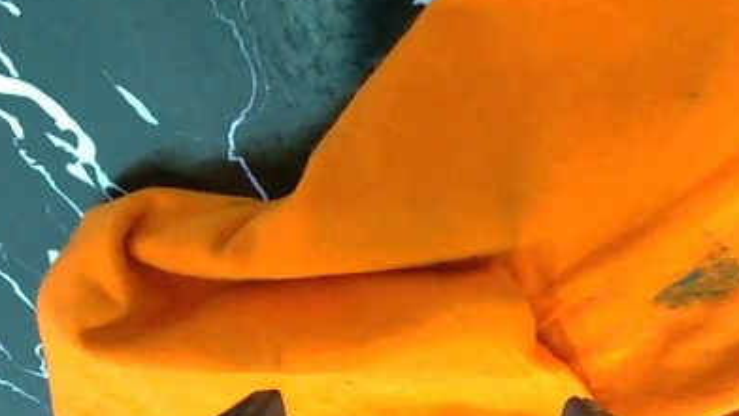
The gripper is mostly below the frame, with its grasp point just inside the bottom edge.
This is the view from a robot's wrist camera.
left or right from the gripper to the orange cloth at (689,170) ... Right.
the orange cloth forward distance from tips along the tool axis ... 2.0 centimeters.
